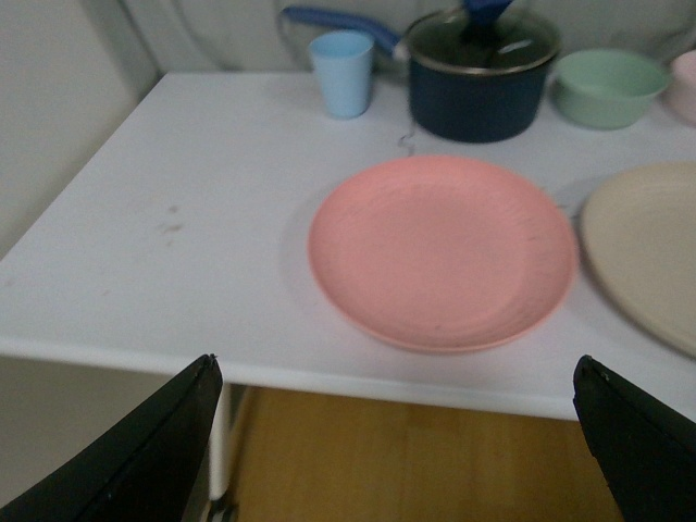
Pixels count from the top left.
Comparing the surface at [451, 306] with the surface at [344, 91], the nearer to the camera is the surface at [451, 306].
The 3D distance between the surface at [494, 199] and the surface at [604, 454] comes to three hundred eighty-two millimetres.
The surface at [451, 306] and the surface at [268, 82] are four hundred sixty millimetres apart.
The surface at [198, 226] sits four hundred fifty-seven millimetres from the camera.
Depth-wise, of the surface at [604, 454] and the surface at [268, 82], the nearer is the surface at [604, 454].
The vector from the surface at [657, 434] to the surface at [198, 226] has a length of four hundred forty-three millimetres.
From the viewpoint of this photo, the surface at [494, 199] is four hundred forty-two millimetres away.
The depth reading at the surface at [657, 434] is seventy-four millimetres.
